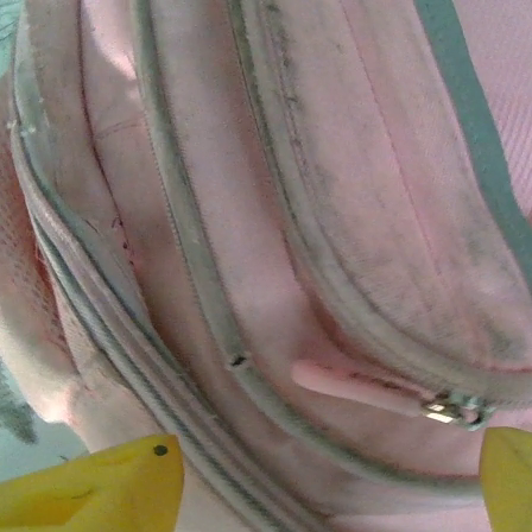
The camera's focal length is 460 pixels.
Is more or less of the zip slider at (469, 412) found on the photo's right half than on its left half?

more

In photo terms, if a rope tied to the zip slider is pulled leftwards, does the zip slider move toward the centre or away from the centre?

toward the centre

